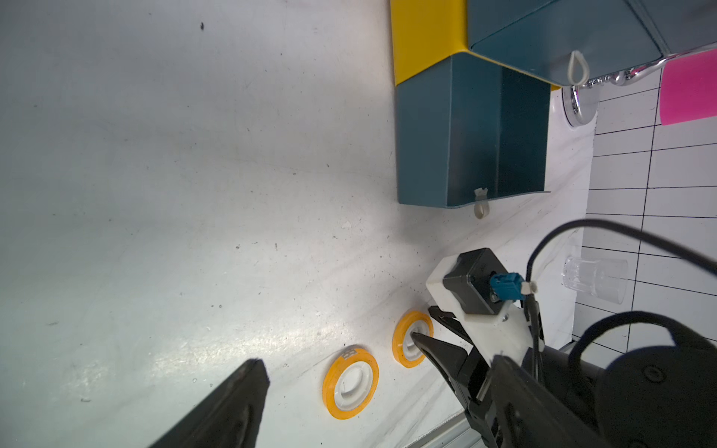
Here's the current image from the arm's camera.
(1) Teleop question: on the wrist feed, do I drive up or down to aim at the drawer @ 598,28? Reply in plain English.
Solution: To line up on the drawer @ 598,28, the camera view shows the gripper should go up.
(2) Left of the end effector or right of it, where's the drawer @ 598,28? Reply in plain English.
Solution: The side of the gripper that the drawer @ 598,28 is on is the right.
(3) What is the depth gap between the gripper fingertips and the drawer @ 598,28, along the approach direction only? Reply in plain English.
Solution: Ignoring sideways offset, the drawer @ 598,28 is ahead of the fingertips along the approach axis by 127 millimeters.
